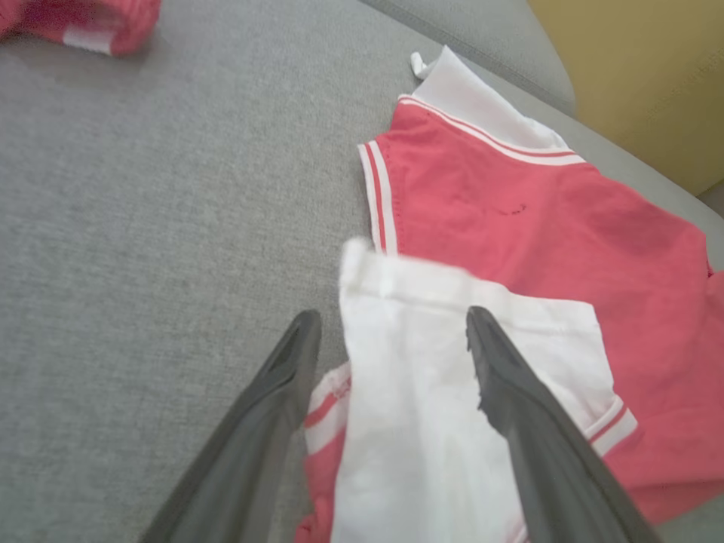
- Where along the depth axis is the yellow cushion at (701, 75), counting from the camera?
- roughly 0.512 m
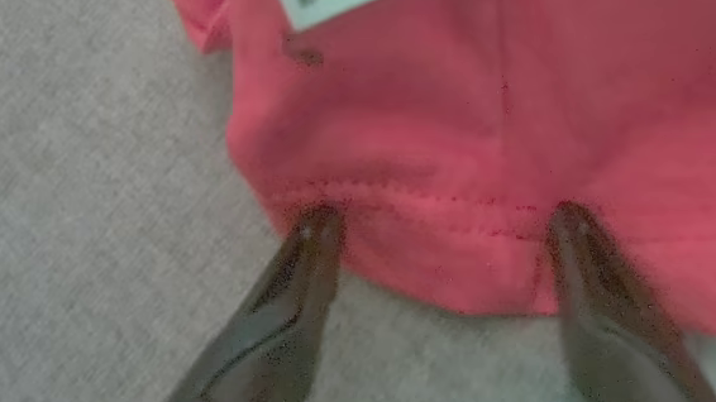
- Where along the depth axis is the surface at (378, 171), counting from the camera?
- roughly 0.095 m
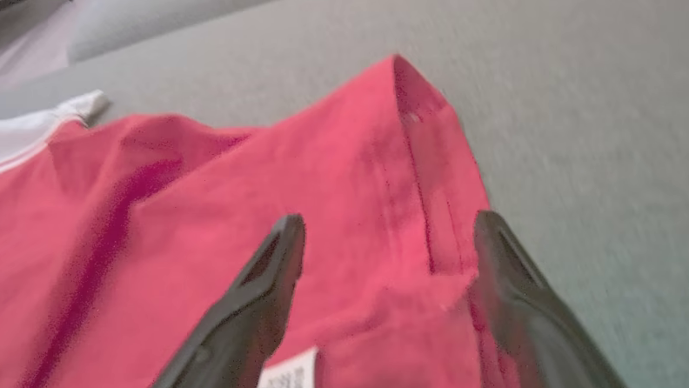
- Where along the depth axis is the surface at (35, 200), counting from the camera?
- roughly 0.275 m
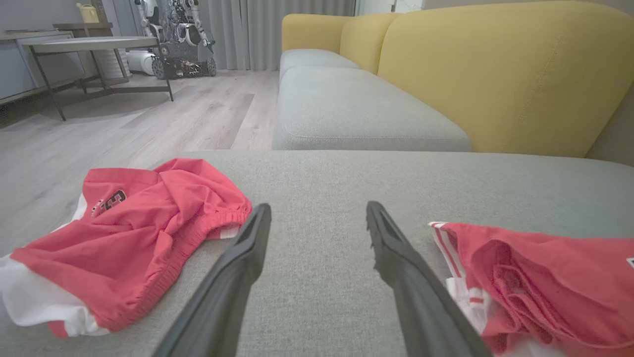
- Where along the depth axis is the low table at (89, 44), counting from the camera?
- roughly 1.371 m
